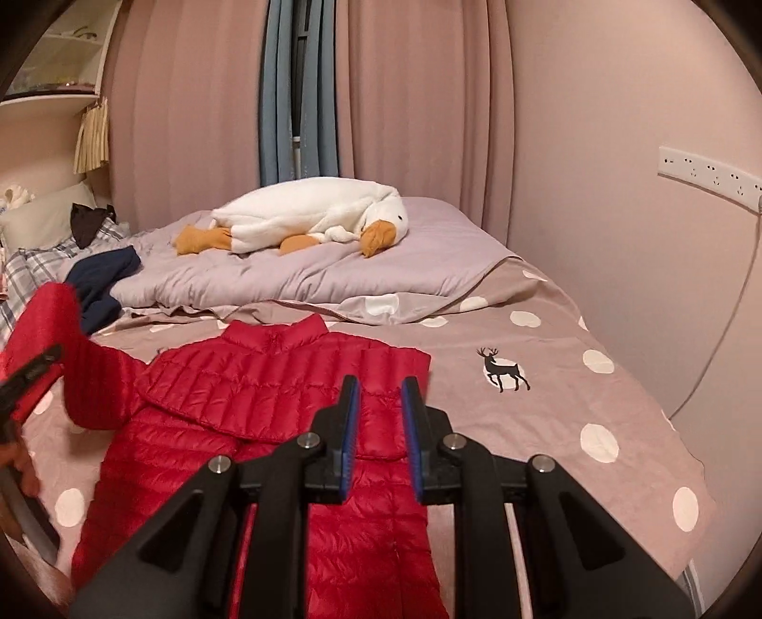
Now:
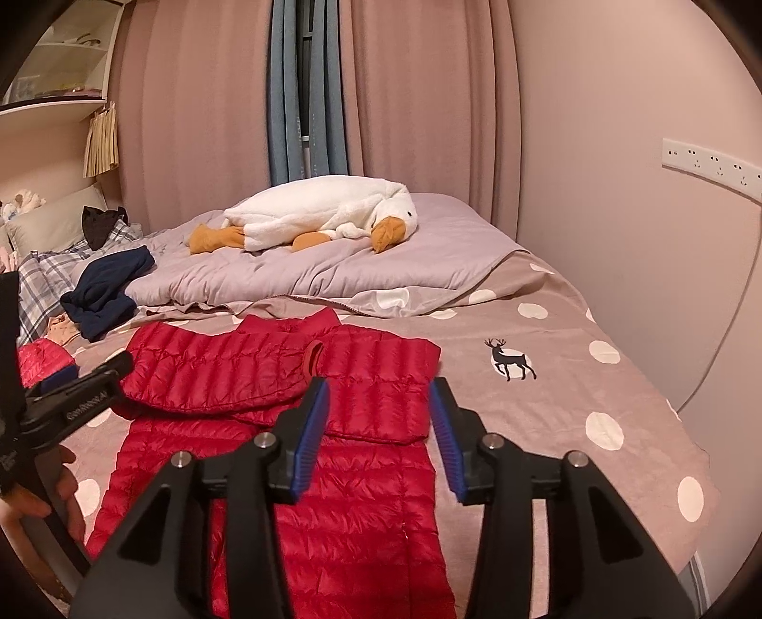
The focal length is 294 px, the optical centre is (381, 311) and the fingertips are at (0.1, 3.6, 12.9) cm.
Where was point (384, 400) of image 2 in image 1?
[370, 414]
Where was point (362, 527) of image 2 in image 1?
[352, 546]
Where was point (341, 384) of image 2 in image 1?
[325, 395]
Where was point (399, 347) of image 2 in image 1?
[387, 356]
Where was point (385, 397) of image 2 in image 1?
[371, 412]
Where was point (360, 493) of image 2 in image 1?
[349, 511]
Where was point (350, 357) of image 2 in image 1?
[334, 366]
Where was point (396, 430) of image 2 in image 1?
[384, 446]
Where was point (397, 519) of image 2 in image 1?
[388, 538]
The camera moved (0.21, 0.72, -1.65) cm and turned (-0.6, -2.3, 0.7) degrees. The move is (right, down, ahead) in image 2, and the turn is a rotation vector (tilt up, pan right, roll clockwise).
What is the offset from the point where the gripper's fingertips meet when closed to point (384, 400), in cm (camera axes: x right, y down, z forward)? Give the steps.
In image 1: (370, 414)
Lens distortion: too large to triangulate
Estimated depth ≈ 33.0 cm
Right of the camera ≈ 0.2 cm
Down from the camera ≈ 10.2 cm
From the fingertips = (right, down, depth) - fingertips = (0.2, 10.2, 33.0) - (0.1, 3.6, 12.9) = (0.1, 6.6, 20.1) cm
Between the fingers? no
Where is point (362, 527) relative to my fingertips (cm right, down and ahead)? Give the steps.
In image 1: (352, 546)
Lens distortion: too large to triangulate
Estimated depth ≈ 21.3 cm
Right of the camera ≈ -1.8 cm
Down from the camera ≈ 19.5 cm
From the fingertips = (right, down, depth) - fingertips = (-1.8, 19.5, 21.3) - (0.1, 3.6, 12.9) = (-1.9, 15.9, 8.4) cm
Between the fingers? no
